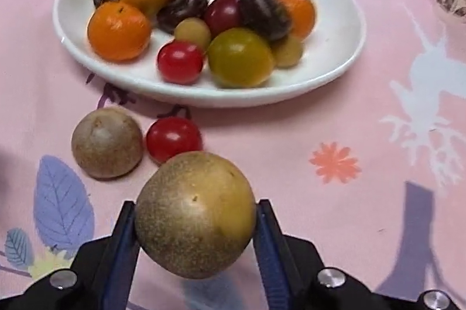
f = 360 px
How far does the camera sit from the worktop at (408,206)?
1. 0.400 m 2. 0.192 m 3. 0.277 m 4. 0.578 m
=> 2
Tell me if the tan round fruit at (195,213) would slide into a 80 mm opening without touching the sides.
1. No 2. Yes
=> 2
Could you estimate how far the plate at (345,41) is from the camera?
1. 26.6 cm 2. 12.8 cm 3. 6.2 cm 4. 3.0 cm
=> 1
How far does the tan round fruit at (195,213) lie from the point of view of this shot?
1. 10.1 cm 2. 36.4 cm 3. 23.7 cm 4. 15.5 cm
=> 1
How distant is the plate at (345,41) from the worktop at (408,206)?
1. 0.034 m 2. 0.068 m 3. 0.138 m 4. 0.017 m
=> 3
